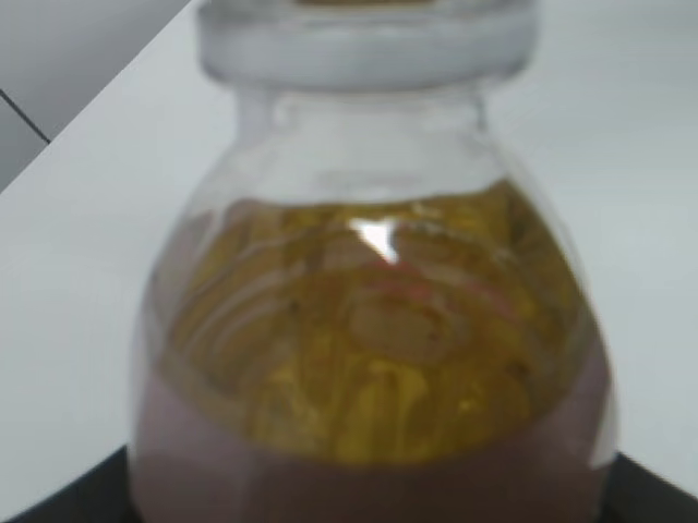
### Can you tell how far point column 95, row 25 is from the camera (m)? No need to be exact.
The depth is 0.51 meters.

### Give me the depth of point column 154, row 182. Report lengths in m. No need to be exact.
Point column 154, row 182 sits about 0.37 meters away.

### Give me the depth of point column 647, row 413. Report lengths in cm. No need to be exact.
Around 20 centimeters.

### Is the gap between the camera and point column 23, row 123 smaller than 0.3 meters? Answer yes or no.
no

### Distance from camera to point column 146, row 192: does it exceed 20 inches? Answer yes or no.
no

